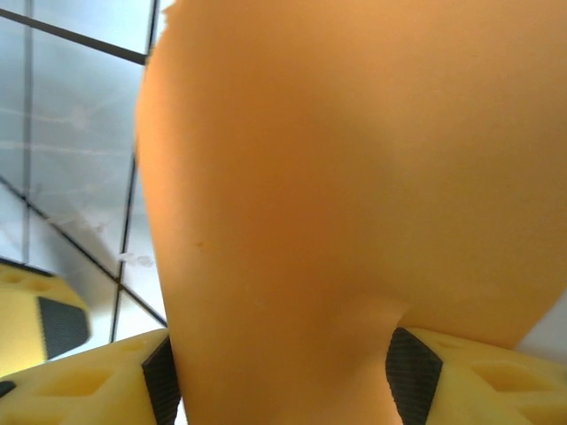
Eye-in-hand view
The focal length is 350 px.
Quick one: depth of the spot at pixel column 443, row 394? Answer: 7cm.
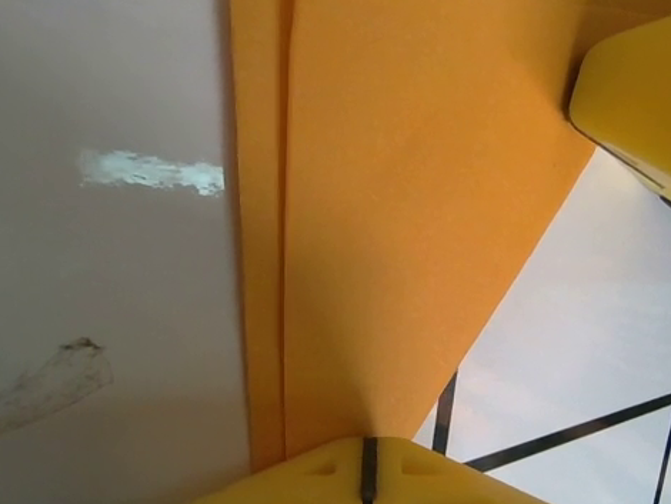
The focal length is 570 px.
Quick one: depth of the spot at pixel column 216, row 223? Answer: 7cm.
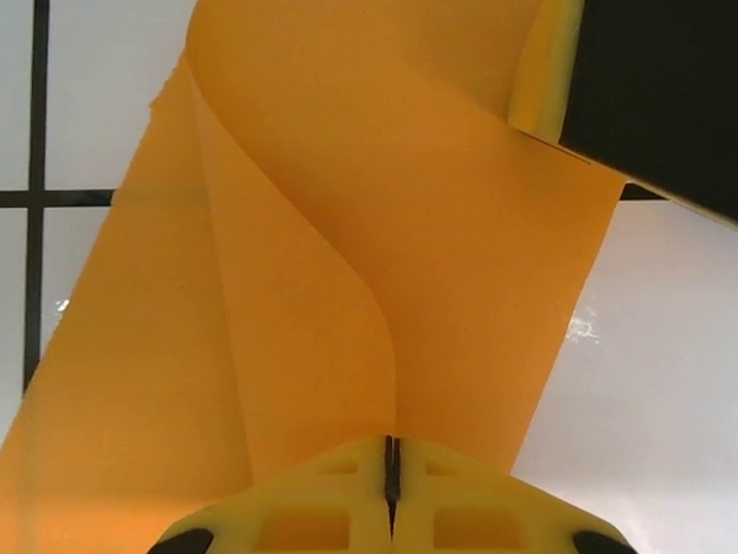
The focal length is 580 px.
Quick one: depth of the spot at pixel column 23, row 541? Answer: 13cm.
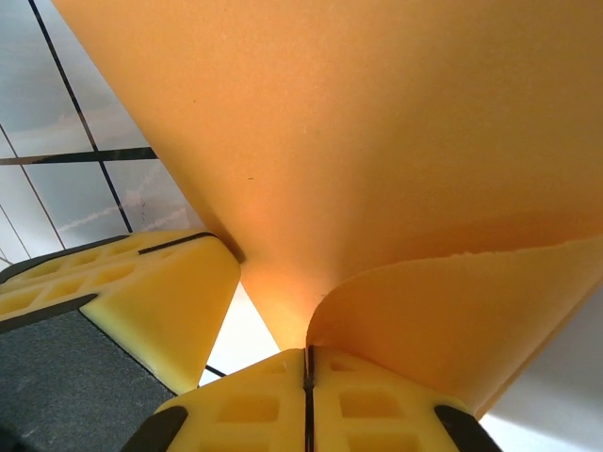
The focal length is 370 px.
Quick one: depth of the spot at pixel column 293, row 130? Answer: 8cm.
